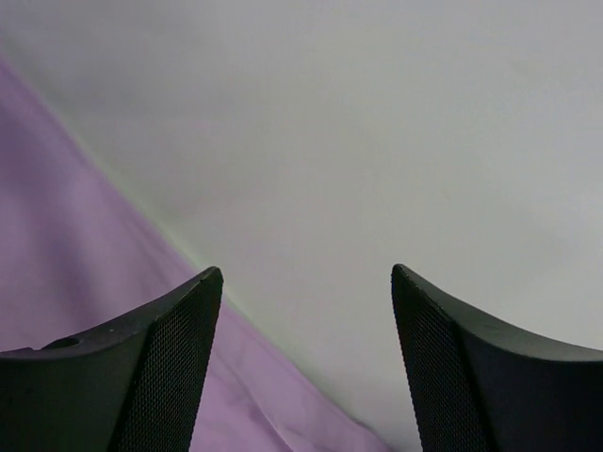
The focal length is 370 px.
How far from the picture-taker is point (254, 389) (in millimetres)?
415

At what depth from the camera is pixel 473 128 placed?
243 mm

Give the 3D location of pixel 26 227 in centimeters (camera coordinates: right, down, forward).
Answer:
(-18.1, 0.0, 23.6)

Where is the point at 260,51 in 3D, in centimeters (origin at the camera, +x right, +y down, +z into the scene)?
(-2.8, -10.7, 22.4)

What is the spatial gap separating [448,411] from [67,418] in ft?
0.262

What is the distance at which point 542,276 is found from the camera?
33.7 cm

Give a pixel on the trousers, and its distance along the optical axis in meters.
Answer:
(75,273), 0.258 meters

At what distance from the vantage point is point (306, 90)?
0.239 metres

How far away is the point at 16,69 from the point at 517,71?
0.326 m

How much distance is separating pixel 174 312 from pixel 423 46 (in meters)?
0.199

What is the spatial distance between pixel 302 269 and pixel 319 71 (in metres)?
0.200

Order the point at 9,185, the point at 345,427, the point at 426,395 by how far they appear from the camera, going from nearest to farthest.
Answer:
the point at 426,395 < the point at 9,185 < the point at 345,427

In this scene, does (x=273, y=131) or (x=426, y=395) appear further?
(x=273, y=131)

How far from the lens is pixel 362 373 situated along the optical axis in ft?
1.695

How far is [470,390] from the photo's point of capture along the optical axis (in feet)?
0.249

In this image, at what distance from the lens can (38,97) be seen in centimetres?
26.4

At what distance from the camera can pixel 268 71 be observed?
0.233 meters

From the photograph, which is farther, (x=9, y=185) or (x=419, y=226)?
(x=419, y=226)
